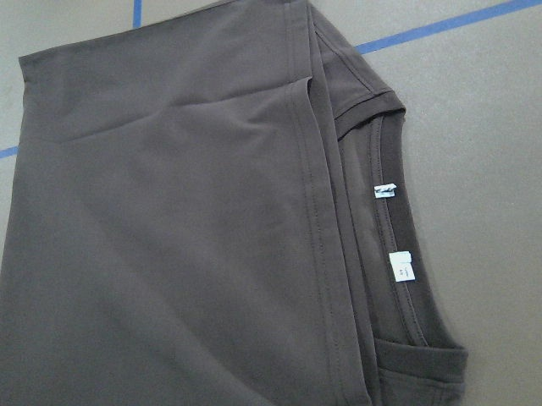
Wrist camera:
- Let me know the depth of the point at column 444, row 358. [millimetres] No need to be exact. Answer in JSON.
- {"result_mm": 228}
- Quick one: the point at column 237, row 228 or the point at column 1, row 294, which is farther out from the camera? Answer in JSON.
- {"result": "point at column 1, row 294"}
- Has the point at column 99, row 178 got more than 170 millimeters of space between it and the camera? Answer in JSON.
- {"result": true}
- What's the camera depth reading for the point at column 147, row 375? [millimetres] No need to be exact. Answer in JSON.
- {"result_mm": 283}
